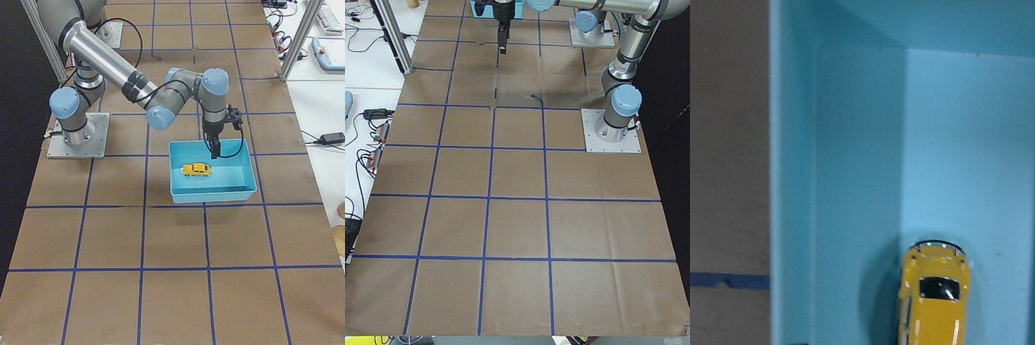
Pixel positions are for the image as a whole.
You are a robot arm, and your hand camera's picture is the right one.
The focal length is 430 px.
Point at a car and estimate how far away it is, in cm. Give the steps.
Location: (932, 339)
Edge pixels: (899, 323), (965, 330)
Size in the image = sqrt((965 - 899)^2 + (330 - 323)^2) = 66 px
Real size: about 4.3 cm
Distance = focal length * real size / size in the image = 430 * 4.3 / 66 = 28.0 cm
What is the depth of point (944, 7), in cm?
23.2
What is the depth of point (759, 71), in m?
0.289
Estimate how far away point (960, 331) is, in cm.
27.8
